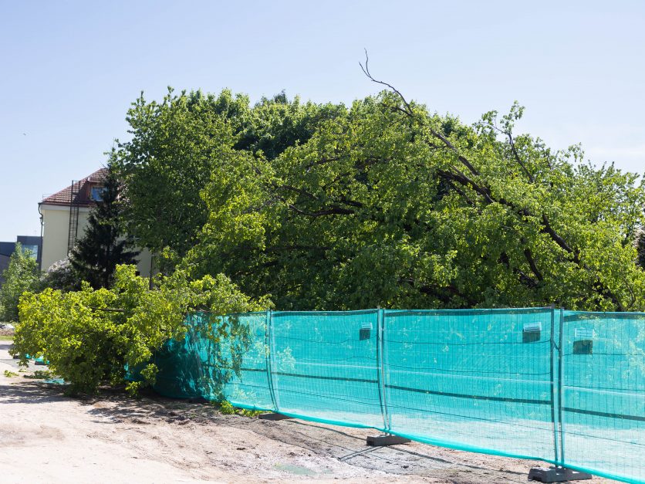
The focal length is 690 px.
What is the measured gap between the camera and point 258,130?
3864cm

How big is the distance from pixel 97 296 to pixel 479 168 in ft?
28.6

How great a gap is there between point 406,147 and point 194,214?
1790 cm

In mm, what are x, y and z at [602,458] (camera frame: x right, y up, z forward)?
(2689, -2071, 6641)

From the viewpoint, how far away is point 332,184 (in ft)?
59.4

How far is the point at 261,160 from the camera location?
1907 cm

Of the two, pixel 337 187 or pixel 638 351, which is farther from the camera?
pixel 337 187

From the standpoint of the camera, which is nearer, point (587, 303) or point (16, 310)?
point (587, 303)

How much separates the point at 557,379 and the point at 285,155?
1253cm

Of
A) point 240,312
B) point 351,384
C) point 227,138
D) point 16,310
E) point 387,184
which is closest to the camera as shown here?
point 351,384

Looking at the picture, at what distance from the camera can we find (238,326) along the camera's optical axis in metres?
12.4

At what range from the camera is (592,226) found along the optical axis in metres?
14.5

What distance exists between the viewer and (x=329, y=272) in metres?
17.3

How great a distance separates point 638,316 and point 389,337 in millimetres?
3523

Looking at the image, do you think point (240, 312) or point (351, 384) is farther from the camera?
point (240, 312)

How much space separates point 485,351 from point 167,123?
91.0 ft

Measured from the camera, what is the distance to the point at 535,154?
1640cm

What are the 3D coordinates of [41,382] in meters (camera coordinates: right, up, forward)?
(-6.62, -3.30, 16.36)

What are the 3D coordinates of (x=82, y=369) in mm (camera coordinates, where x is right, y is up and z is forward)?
(-4838, -2571, 14037)

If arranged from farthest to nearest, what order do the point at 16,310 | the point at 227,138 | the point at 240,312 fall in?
the point at 16,310
the point at 227,138
the point at 240,312

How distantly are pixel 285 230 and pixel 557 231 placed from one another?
22.7 feet

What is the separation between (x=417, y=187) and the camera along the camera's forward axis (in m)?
15.6

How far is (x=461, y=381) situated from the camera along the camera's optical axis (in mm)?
8149
